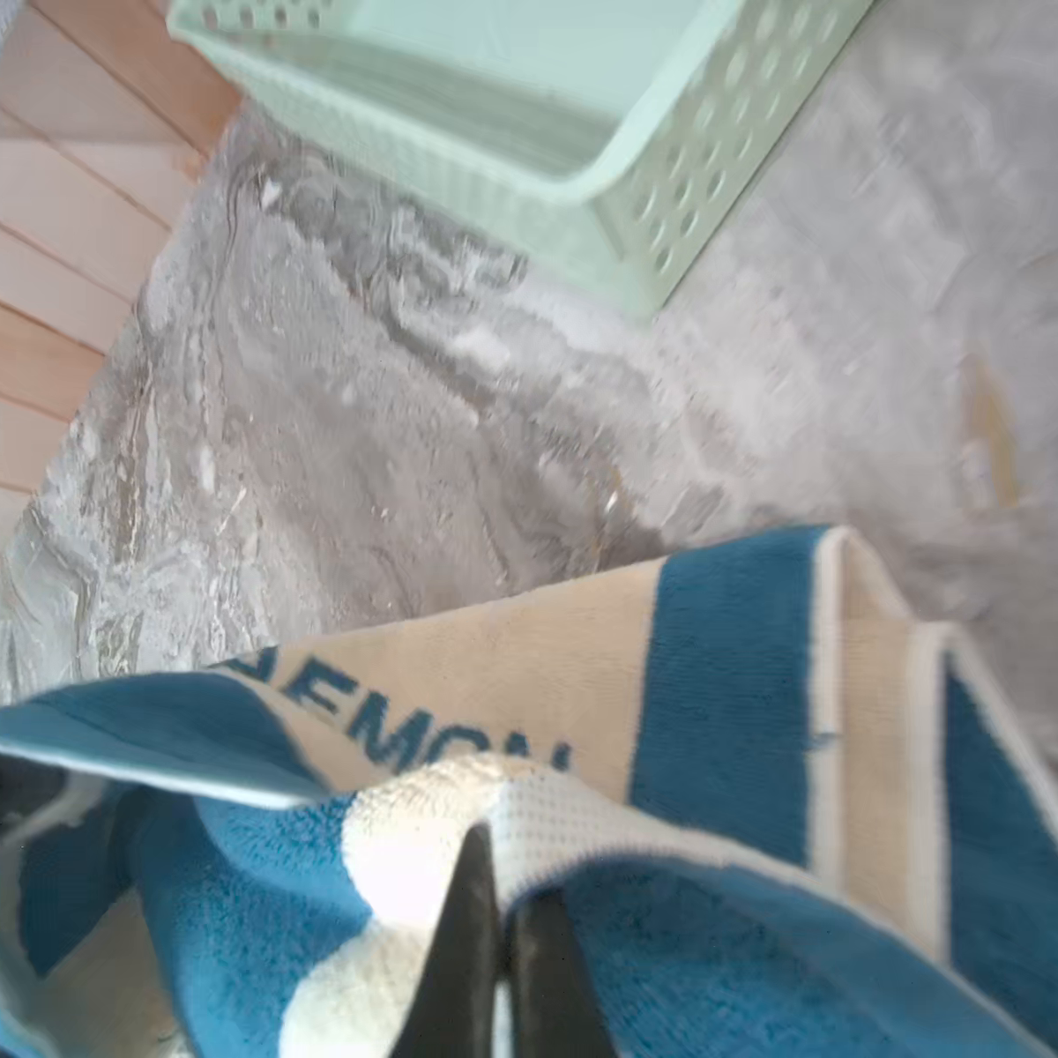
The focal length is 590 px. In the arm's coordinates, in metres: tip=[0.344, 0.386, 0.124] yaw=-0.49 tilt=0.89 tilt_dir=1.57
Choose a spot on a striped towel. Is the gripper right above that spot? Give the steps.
Striped towel: pixel (741, 755)
Spot straight below the gripper: (648, 790)
Offset right in the image ≈ 0.026 m
Offset up in the image ≈ 0.009 m
Image right, in the arm's axes = (cos(yaw), sin(yaw)) = (cos(-0.49), sin(-0.49)) = (0.882, -0.471)
Image up, in the arm's axes = (-sin(yaw), cos(yaw)) = (0.471, 0.882)
Move = offset right × image right + offset up × image up = 0.026 × (0.882, -0.471) + 0.009 × (0.471, 0.882) = (0.027, -0.004) m
Target = tip + move = (0.344, 0.386) + (0.027, -0.004) = (0.371, 0.382) m
Distance to move = √(0.027² + (-0.004)²) = 0.027 m
Lined up (within 0.02 m)? 0.027 ≥ 0.02, so no
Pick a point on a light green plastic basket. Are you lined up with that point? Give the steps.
Light green plastic basket: pixel (577, 78)
Spot straight below the gripper: (648, 790)
Offset right in the image ≈ -0.018 m
Offset up in the image ≈ 0.286 m
Image right, in the arm's axes = (cos(yaw), sin(yaw)) = (cos(-0.49), sin(-0.49)) = (0.882, -0.471)
Image up, in the arm's axes = (-sin(yaw), cos(yaw)) = (0.471, 0.882)
Move = offset right × image right + offset up × image up = -0.018 × (0.882, -0.471) + 0.286 × (0.471, 0.882) = (0.119, 0.261) m
Target = tip + move = (0.344, 0.386) + (0.119, 0.261) = (0.463, 0.647) m
Distance to move = √(0.119² + 0.261²) = 0.287 m
Lined up (within 0.02 m)? 0.287 ≥ 0.02, so no
